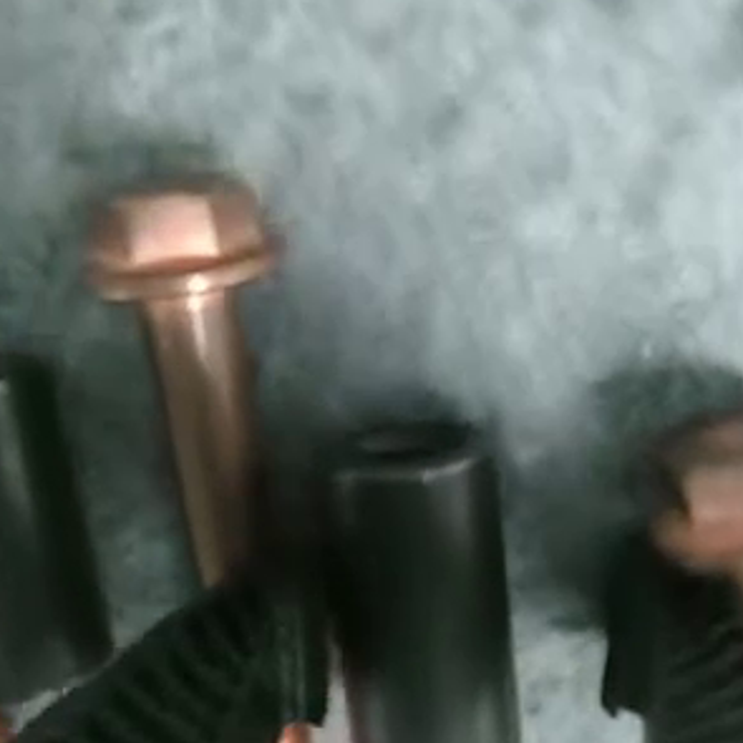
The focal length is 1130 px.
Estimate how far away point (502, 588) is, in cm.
10.5
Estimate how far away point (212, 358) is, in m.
0.102
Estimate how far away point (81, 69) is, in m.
0.098
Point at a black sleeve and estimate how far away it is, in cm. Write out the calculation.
Location: (421, 605)
Edges: (330, 612), (508, 598)
Size in pixels = √((508 − 330)² + (612 − 598)²) = 179 px
True size ≈ 1.7 cm
Distance = focal length × true size ÷ size in pixels = 1130 × 1.7 ÷ 179 = 10.7 cm
